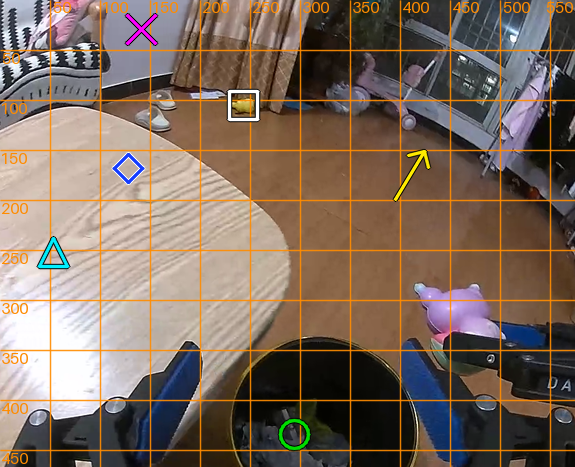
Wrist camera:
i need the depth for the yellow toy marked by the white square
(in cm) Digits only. 165
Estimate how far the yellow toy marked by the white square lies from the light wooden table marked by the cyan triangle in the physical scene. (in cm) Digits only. 167
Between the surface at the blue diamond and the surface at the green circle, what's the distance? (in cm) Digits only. 47
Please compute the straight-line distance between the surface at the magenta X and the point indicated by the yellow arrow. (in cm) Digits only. 216
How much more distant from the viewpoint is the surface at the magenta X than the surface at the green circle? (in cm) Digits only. 99
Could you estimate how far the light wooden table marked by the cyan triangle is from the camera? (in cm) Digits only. 17
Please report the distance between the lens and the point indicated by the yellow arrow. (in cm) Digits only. 203
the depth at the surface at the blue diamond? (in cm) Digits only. 26
